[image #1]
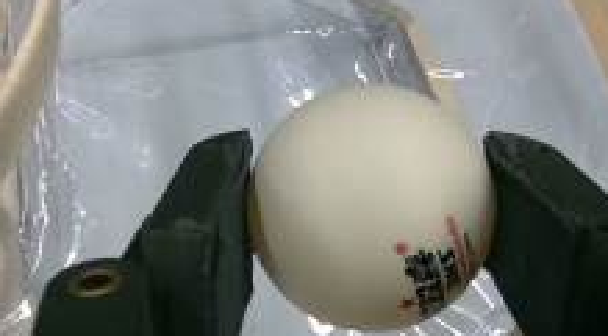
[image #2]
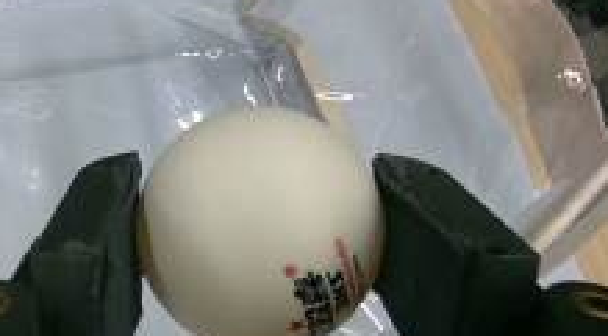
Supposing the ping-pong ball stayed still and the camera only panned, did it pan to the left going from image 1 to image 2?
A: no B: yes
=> A: no
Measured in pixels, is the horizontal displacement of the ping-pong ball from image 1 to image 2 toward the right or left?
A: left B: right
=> A: left
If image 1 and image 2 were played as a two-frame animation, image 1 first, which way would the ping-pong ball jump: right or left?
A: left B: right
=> A: left
